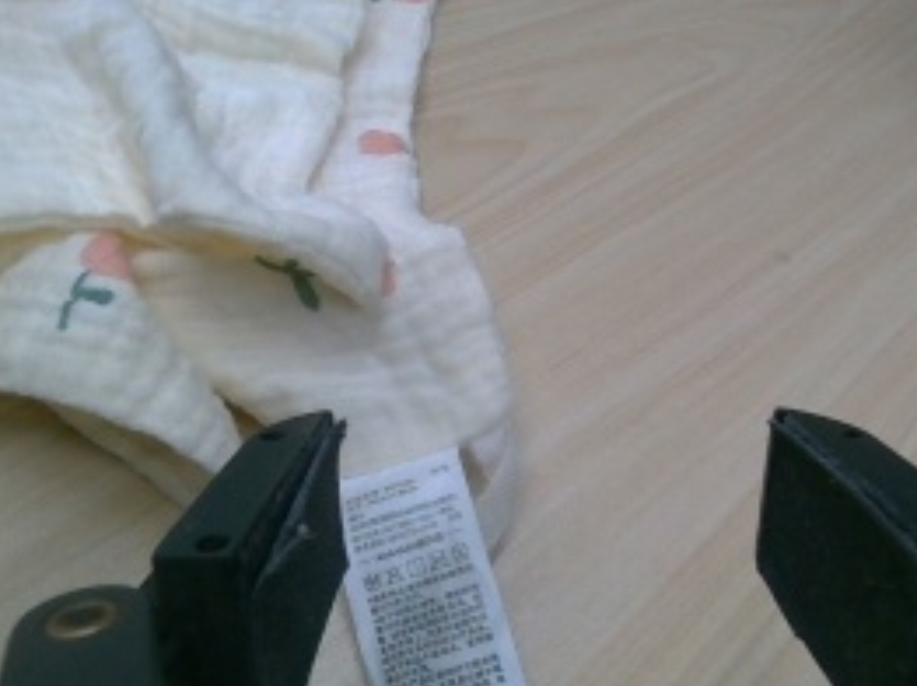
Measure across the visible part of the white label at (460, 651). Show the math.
Real size ≈ 3.1 cm
Endpoints: (366, 671), (513, 640)
Size in pixels = √((513 - 366)² + (671 - 640)²) = 150 px
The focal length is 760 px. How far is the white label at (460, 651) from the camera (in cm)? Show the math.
Depth = focal length × real size / size in pixels = 760 × 3.1 / 150 = 15.7 cm
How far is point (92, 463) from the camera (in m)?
0.161
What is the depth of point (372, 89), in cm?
25.3
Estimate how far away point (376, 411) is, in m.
0.175
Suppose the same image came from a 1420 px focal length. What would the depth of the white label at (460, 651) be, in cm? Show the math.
Depth = focal length × real size / size in pixels = 1420 × 3.1 / 150 = 29.3 cm
